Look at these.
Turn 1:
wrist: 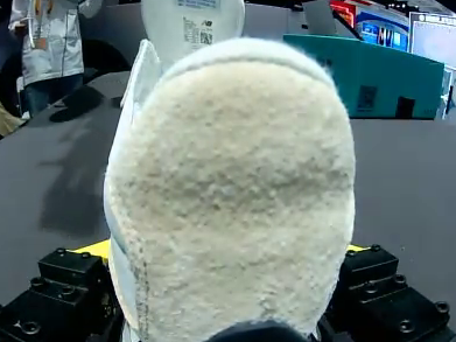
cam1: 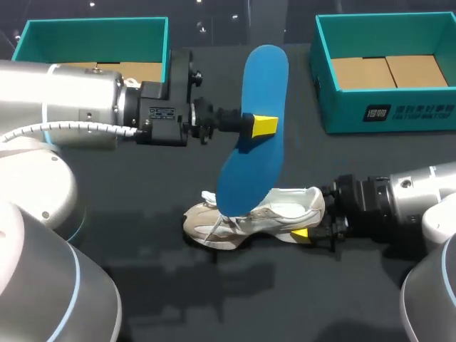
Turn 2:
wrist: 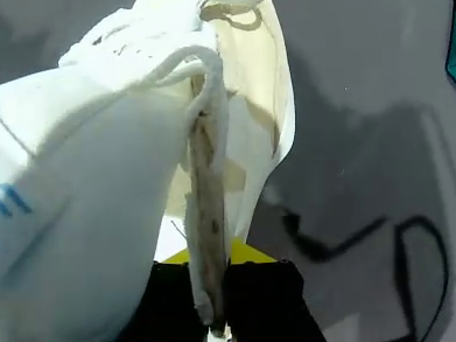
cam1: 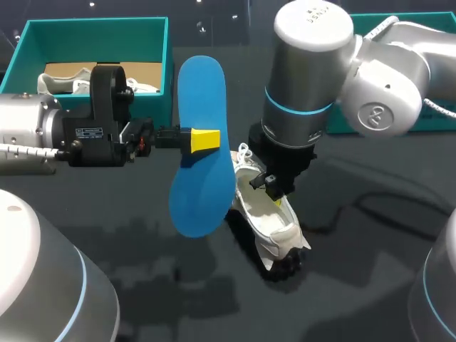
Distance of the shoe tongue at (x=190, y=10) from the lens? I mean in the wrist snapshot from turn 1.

Approx. 130 millimetres

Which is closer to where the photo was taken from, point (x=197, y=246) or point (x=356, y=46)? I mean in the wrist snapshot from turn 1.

Point (x=197, y=246)

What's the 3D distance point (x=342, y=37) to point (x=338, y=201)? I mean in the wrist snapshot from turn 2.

Approx. 164 millimetres

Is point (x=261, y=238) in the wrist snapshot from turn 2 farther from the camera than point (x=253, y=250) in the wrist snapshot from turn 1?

Yes

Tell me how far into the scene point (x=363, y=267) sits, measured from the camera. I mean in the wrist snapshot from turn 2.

Approx. 232 millimetres

